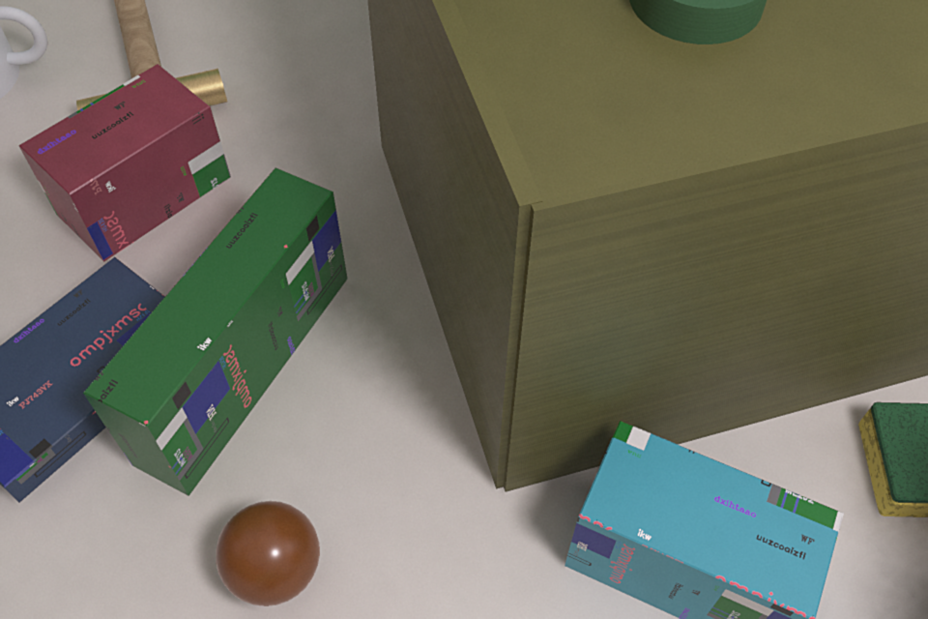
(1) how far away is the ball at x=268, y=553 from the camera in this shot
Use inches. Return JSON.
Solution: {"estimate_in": 20}
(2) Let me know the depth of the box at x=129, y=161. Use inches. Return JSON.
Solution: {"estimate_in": 25}
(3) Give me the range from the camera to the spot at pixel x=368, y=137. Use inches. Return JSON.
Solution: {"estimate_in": 29}
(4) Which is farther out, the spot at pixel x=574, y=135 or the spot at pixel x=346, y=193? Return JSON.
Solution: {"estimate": "spot at pixel x=346, y=193"}
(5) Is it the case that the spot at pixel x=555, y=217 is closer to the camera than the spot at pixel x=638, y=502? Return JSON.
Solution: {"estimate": true}
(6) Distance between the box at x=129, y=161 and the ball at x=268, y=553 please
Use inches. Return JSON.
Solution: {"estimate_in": 11}
